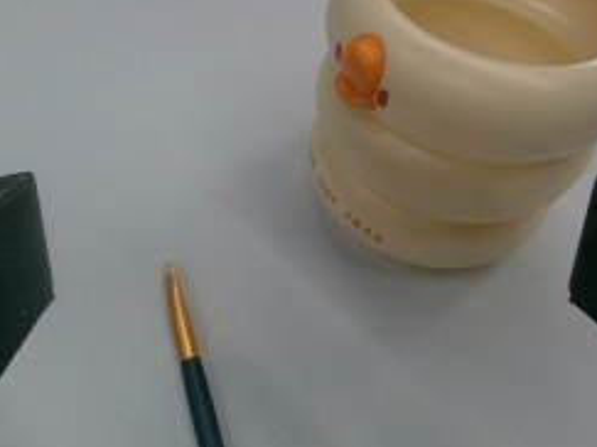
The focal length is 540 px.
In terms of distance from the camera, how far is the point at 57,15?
28.9cm

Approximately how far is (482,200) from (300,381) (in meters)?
0.087

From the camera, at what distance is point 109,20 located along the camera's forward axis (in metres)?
0.289

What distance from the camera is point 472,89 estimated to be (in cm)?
14.4

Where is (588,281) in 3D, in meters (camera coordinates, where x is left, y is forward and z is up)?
(-0.046, 0.086, -0.009)

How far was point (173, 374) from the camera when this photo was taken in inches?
7.32

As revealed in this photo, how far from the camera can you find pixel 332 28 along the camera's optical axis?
166mm

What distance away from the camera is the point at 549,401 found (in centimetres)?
18.8

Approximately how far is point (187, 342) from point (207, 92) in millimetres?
132

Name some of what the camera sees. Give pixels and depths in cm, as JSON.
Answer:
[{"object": "white table", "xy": [11, 62], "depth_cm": 26.6}, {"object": "green pencil", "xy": [200, 389], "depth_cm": 17.8}, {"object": "cream ringed cup", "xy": [480, 99], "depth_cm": 14.4}]

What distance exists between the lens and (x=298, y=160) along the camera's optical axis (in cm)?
24.1

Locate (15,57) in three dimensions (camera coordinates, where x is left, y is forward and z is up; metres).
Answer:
(0.146, 0.268, 0.086)

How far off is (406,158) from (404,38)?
0.039 metres

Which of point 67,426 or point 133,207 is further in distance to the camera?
point 133,207

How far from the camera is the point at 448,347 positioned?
0.198m

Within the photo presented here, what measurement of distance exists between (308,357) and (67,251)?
0.339ft

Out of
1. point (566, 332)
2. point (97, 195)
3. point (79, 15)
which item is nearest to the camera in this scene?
point (566, 332)

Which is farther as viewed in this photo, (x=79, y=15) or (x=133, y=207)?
(x=79, y=15)
